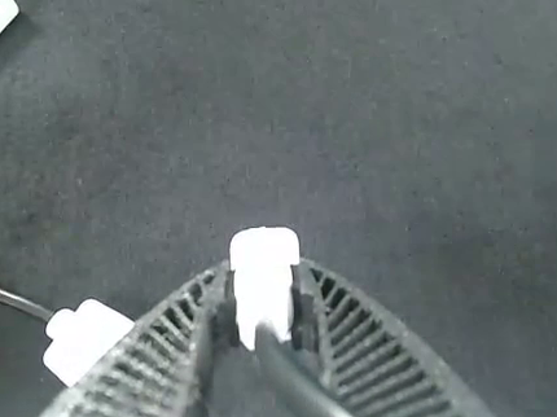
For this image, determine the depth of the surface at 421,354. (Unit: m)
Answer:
0.097 metres
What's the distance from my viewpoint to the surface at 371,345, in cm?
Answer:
10.2 centimetres
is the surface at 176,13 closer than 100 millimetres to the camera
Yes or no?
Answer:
no
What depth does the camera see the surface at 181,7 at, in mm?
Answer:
279 millimetres
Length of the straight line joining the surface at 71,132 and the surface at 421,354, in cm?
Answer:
20.5 centimetres
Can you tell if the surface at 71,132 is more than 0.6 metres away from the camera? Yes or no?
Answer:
no
